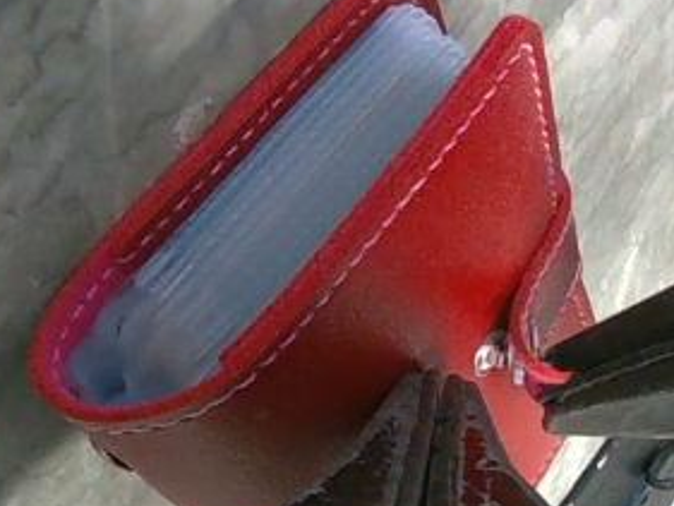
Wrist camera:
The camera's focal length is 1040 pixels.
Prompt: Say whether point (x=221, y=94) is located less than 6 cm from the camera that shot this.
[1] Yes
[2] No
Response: [2]

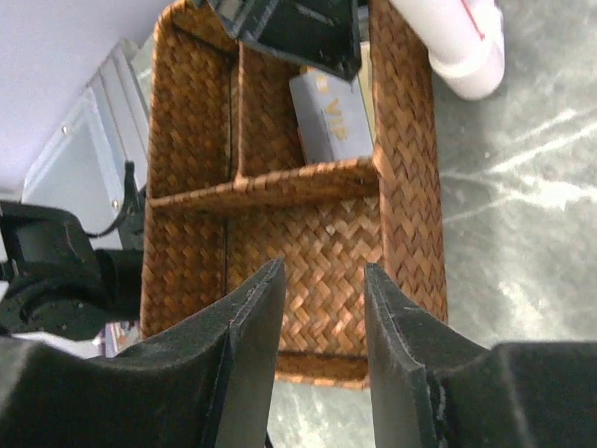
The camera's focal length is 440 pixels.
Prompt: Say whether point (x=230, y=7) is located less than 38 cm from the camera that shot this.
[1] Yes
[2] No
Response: [1]

